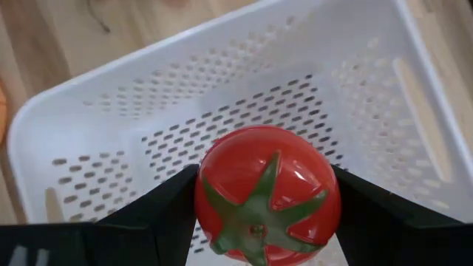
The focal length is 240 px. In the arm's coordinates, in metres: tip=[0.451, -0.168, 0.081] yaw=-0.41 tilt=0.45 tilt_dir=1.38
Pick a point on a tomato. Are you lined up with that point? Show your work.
Tomato: pixel (268, 207)
Going straight down, the gripper lands at: (264, 174)
Offset right in the picture ~ 0.002 m
Offset up in the picture ~ -0.007 m
Picture right, in the arm's axes = (cos(yaw), sin(yaw)) = (cos(-0.41), sin(-0.41)) = (0.917, -0.399)
Picture up, in the arm's axes = (-sin(yaw), cos(yaw)) = (0.399, 0.917)
Move = offset right * picture right + offset up * picture up = 0.002 * (0.917, -0.399) + (-0.007) * (0.399, 0.917) = (-0.001, -0.007) m
Target = tip + move = (0.451, -0.168) + (-0.001, -0.007) = (0.450, -0.175) m
Distance to move = sqrt((-0.001)**2 + (-0.007)**2) = 0.007 m
Lined up (within 0.02 m)? 0.007 < 0.02, so yes
